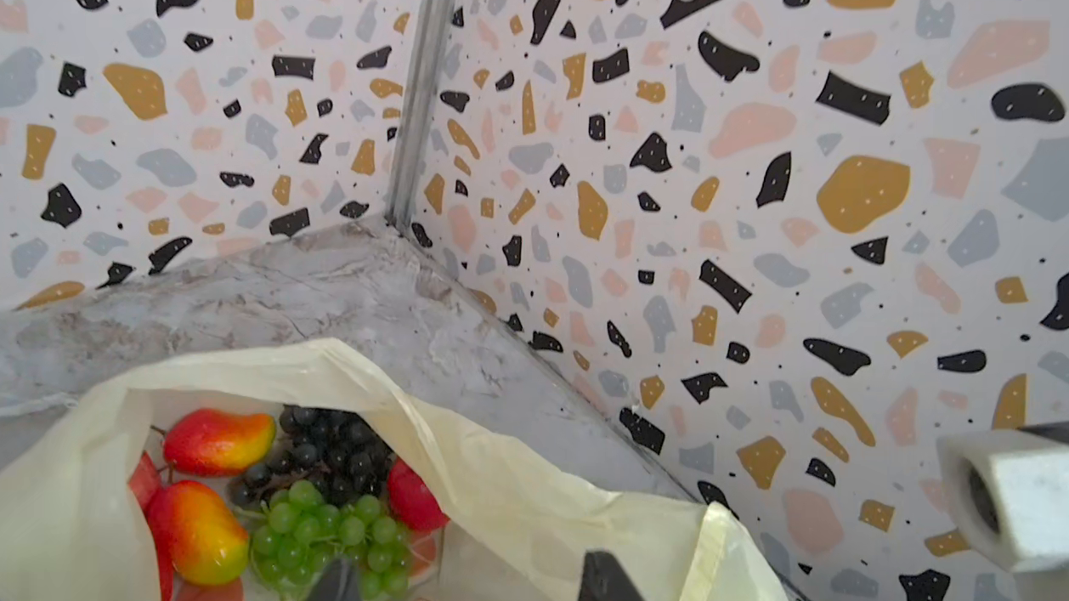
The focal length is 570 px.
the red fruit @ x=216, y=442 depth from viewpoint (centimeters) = 45
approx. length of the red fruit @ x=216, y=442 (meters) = 0.08
